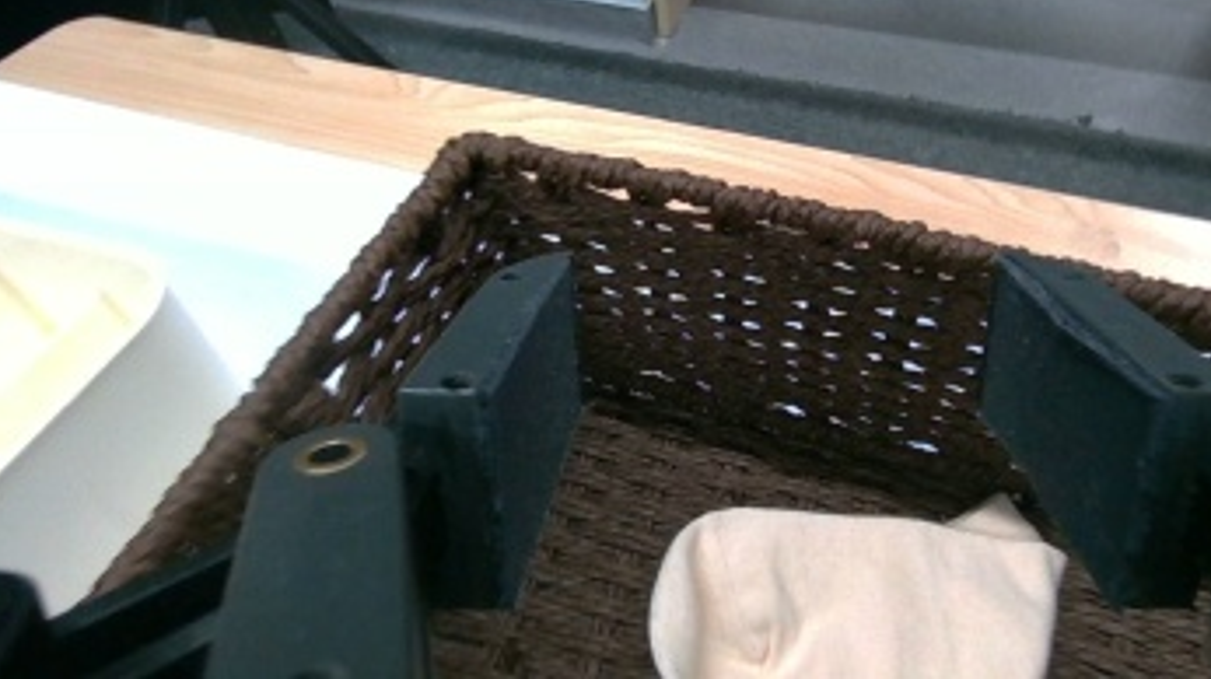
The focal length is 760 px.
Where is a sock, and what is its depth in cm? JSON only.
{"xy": [855, 603], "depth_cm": 22.9}
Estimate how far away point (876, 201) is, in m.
0.392
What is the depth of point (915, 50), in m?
1.485
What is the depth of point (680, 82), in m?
1.446
